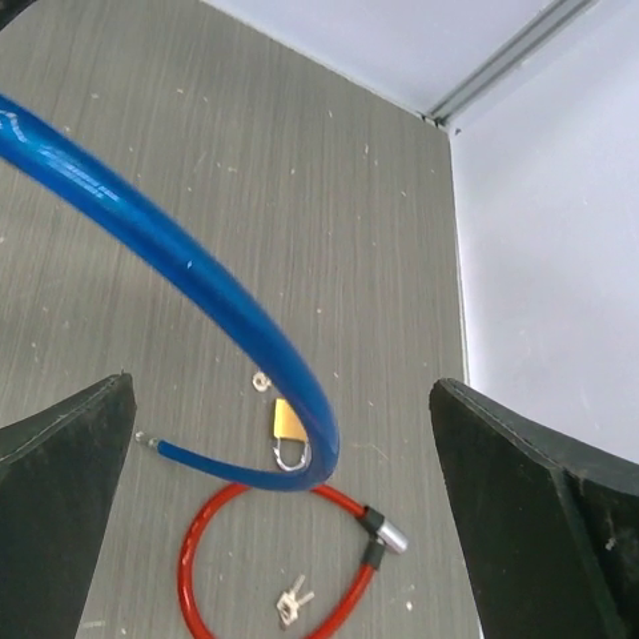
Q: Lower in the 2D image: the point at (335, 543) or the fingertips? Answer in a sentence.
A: In the 2D image, the point at (335, 543) appears lower than the fingertips.
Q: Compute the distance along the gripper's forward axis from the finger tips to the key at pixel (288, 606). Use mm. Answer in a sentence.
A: Moving straight along its axis, the tool tip reaches the level of the key at pixel (288, 606) after 30 millimeters.
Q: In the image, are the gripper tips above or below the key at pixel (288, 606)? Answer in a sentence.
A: In the image, the gripper tips are above the key at pixel (288, 606).
